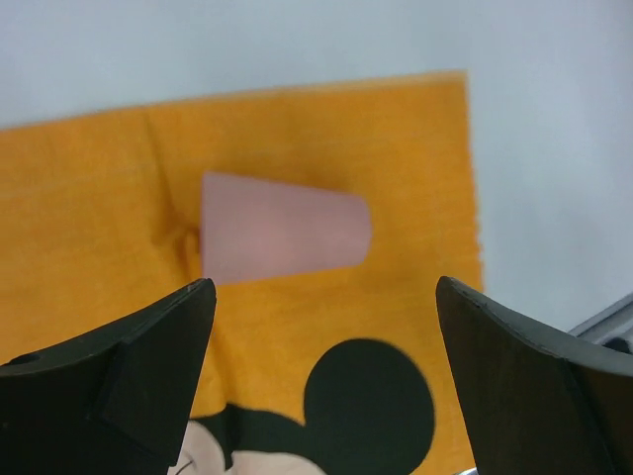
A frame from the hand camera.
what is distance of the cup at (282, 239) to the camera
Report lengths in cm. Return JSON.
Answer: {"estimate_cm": 36.1}
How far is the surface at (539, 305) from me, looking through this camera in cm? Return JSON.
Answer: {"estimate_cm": 43.8}
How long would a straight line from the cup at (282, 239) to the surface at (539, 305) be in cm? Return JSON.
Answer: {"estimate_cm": 30.6}
